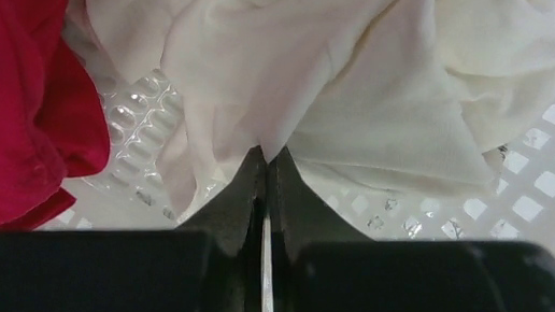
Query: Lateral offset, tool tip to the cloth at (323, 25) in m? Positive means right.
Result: 0.020
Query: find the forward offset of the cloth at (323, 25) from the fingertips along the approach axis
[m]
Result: 0.038
